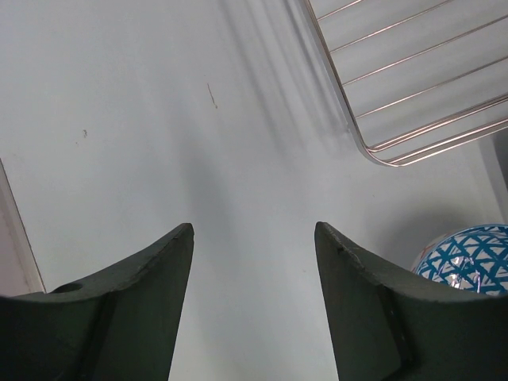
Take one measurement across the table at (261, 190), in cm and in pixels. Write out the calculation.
Actual size ≈ 48.2 cm
Edges: (12, 190), (492, 190)
Size in pixels = 492 - 12 = 480 px
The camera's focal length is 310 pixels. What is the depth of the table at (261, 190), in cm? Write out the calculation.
Distance = focal length * actual size / size in pixels = 310 * 48.2 / 480 = 31.1 cm
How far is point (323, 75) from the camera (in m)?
0.28
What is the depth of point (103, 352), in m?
0.06
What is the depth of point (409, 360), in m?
0.06
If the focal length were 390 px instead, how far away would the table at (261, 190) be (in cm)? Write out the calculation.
Distance = focal length * actual size / size in pixels = 390 * 48.2 / 480 = 39.2 cm
